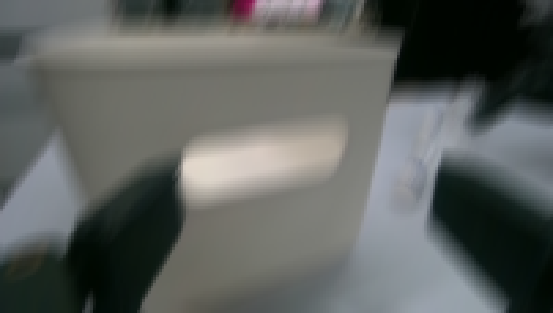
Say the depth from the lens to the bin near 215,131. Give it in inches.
4.8

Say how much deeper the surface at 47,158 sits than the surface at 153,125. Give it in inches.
9.8

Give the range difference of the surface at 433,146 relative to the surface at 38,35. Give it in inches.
-30.6

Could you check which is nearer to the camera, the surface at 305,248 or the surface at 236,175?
surface at 305,248

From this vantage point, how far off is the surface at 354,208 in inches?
7.3

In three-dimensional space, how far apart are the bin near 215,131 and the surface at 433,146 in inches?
9.7

